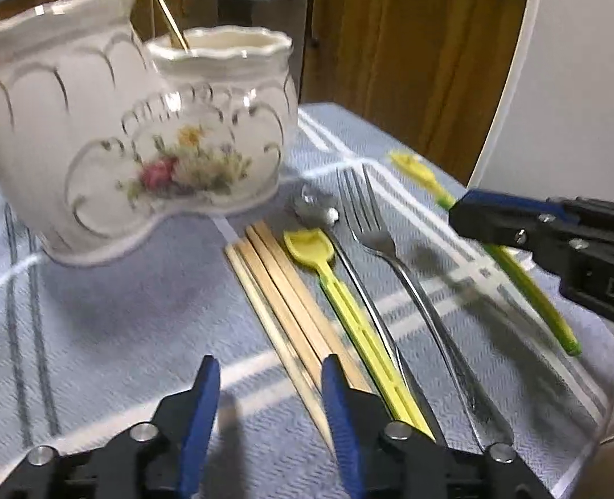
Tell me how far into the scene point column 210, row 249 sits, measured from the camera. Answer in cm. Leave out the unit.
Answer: 18.1
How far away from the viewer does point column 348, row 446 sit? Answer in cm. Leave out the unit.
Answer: 7.7
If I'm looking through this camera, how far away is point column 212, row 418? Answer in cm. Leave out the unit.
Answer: 9.2
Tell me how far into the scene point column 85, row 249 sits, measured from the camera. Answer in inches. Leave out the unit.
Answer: 6.1
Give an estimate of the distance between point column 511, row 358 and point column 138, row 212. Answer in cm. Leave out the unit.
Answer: 20.6
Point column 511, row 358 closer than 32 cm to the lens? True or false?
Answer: true
